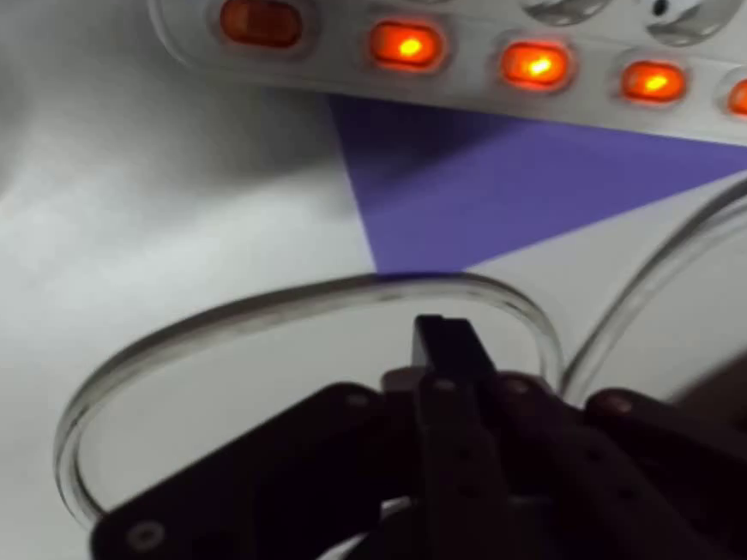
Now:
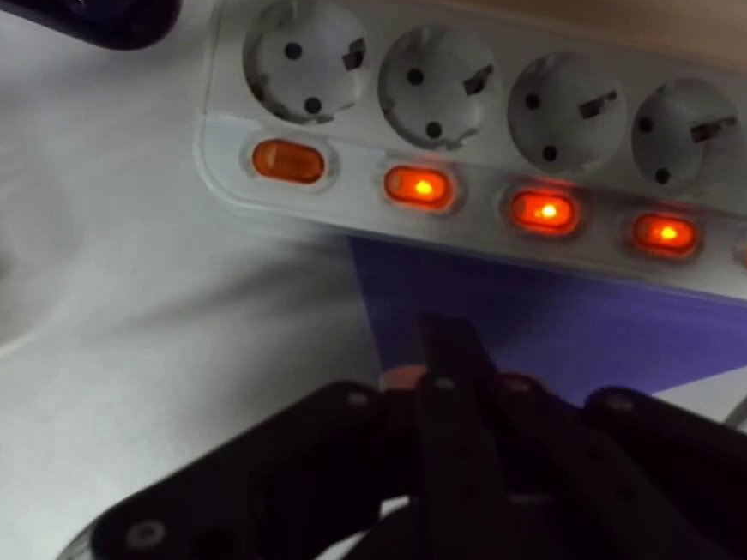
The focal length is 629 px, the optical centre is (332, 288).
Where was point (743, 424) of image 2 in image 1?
[685, 241]
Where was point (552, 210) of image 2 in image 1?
[545, 64]
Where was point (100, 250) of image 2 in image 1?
[52, 111]
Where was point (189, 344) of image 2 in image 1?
[164, 203]
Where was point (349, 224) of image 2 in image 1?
[330, 90]
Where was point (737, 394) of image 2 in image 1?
[685, 212]
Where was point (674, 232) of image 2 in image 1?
[663, 81]
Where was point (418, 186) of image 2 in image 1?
[405, 44]
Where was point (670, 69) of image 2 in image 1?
out of view
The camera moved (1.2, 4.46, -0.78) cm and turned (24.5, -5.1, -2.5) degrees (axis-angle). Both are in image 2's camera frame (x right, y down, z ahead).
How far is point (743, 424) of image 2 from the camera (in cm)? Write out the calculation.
In image 1: (685, 241)
Lens distortion: small
With the camera's turn undone = (685, 241) rotated by (-24.5, 5.1, 2.5) degrees = (788, 545)
Disparity in y = 545 - 424 = 121 px
Pixels from centre = 545 - 288 = 257 px
Depth = (focal length · move down - pixels from centre · move ahead) / disparity = (629 · 4.46 - 257 · (-0.78)) / 121 = (2805.34 - (-200.46)) / 121 = 3005.8 / 121 = 24.8 cm
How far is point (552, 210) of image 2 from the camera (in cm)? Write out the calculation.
In image 1: (545, 64)
Lens distortion: small
With the camera's turn undone = (545, 64) rotated by (-24.5, 5.1, 2.5) degrees = (601, 350)
Disparity in y = 350 - 210 = 140 px
Pixels from centre = 350 - 288 = 62 px
Depth = (focal length · move down - pixels from centre · move ahead) / disparity = (629 · 4.46 - 62 · (-0.78)) / 140 = (2805.34 - (-48.36)) / 140 = 2853.7 / 140 = 20.4 cm
